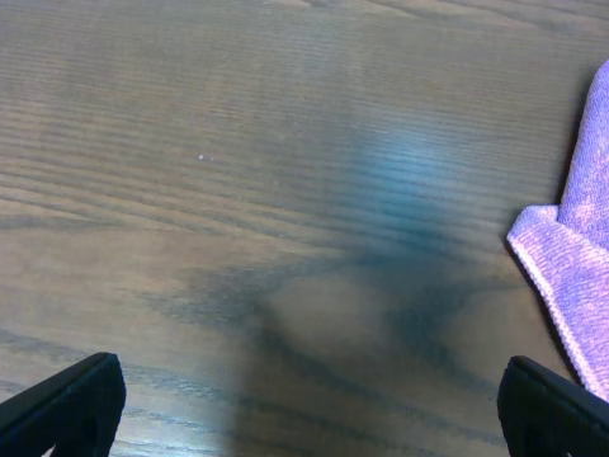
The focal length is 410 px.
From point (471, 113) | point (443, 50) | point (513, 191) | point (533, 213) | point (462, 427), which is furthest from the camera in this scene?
point (443, 50)

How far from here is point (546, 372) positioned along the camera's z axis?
0.081 metres

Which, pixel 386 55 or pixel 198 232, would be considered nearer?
pixel 198 232

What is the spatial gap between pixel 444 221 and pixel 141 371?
169 millimetres

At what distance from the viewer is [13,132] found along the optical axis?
24.3 cm

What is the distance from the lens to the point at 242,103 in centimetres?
25.3

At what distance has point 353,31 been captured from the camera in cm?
27.8

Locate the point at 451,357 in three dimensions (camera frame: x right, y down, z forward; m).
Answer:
(0.069, 0.061, 0.193)

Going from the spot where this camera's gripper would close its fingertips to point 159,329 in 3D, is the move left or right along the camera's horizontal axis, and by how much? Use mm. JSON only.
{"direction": "left", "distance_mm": 70}

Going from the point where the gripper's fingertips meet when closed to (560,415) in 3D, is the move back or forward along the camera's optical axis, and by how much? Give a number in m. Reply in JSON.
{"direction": "back", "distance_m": 0.023}

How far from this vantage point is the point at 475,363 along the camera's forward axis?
0.192 m

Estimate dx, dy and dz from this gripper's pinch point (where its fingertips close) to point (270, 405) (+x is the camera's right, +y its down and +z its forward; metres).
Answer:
(-0.015, 0.046, 0.089)

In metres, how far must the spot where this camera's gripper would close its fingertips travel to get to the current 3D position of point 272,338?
0.104

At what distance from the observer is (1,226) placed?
0.718ft

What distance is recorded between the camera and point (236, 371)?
190mm

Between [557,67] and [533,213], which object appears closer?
[533,213]

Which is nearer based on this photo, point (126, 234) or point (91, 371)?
point (91, 371)

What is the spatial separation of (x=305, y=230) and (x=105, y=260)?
10.4cm

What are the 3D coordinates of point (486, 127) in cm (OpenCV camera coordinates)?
(11.0, -6.1, 24.7)

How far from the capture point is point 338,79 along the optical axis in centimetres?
26.1

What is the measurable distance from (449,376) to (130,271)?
16.4 centimetres

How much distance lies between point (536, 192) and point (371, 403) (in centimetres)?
14.7

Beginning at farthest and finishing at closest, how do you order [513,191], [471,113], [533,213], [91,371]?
1. [471,113]
2. [513,191]
3. [533,213]
4. [91,371]

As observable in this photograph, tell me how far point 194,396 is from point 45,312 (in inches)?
3.38

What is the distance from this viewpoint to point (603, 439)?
0.062m

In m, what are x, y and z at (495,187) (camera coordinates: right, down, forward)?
(0.107, -0.023, 0.230)

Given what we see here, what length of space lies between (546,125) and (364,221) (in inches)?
5.19
